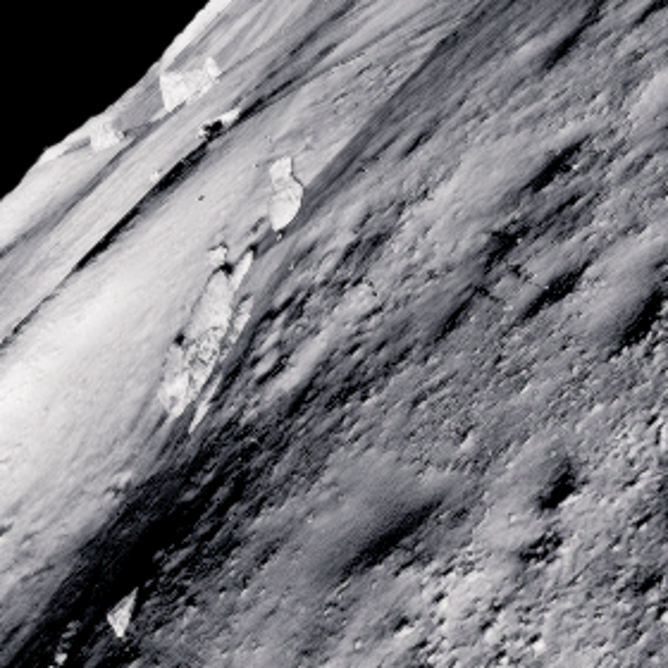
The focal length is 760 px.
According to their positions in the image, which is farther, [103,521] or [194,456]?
[103,521]

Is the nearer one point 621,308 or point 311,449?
point 621,308

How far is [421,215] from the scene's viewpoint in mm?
9209

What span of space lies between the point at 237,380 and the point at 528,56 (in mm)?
5642

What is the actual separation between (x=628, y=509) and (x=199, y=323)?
30.4ft

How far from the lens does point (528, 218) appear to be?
771 cm

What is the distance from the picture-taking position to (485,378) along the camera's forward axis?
20.9 feet

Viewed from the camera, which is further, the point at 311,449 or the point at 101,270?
the point at 101,270

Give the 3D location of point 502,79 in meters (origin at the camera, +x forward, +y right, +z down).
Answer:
(10.15, 2.09, -3.32)

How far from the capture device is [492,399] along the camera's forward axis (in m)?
6.12

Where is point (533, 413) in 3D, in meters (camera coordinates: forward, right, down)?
(5.66, 1.32, 0.53)

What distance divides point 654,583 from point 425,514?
176 cm

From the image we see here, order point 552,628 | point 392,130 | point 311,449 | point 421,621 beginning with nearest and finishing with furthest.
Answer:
point 552,628, point 421,621, point 311,449, point 392,130

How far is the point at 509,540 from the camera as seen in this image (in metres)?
5.00

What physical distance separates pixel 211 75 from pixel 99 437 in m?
43.7

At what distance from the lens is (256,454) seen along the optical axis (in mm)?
8589

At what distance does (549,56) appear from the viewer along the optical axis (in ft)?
31.6

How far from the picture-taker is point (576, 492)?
490 centimetres

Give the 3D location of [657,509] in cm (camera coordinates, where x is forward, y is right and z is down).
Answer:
(449, 166, 91)

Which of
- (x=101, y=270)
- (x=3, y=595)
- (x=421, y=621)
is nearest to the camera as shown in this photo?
(x=421, y=621)

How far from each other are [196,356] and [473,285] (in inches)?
237

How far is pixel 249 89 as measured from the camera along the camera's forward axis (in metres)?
28.8

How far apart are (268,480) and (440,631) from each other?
10.8 feet
